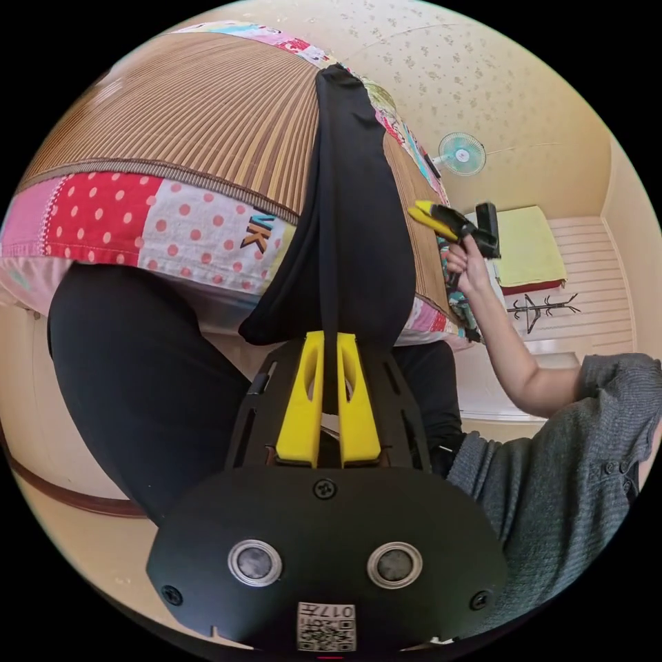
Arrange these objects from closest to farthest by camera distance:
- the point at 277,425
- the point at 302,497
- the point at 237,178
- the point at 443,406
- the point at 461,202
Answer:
the point at 302,497
the point at 277,425
the point at 237,178
the point at 443,406
the point at 461,202

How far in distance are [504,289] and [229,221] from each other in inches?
114.34

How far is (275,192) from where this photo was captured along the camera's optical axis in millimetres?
178

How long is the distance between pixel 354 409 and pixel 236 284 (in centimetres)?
18.4

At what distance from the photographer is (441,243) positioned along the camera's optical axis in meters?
0.71

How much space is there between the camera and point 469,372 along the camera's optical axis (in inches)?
97.73

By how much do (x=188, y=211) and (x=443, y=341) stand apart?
831mm

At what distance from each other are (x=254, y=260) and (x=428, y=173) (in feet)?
5.21

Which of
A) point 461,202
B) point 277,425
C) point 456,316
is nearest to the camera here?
point 277,425

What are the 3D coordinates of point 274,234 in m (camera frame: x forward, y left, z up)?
(0.187, 0.063, 0.112)

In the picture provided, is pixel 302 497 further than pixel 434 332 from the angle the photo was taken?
No

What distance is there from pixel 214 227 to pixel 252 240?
0.04m

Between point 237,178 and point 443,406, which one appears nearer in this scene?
point 237,178

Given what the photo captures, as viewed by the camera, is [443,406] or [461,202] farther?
[461,202]

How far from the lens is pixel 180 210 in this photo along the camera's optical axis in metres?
0.12

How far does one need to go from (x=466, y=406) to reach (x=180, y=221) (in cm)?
343.1

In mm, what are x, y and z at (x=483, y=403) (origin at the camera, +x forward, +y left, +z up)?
(2285, -2241, -976)

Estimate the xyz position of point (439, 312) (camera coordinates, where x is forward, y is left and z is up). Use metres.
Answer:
(0.576, -0.346, 0.085)

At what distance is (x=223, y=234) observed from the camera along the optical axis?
154 millimetres

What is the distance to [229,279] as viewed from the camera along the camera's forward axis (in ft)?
0.60

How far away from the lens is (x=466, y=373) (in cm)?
251.9

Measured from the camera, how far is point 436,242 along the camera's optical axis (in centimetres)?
70.6

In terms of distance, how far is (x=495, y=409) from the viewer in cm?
214.2
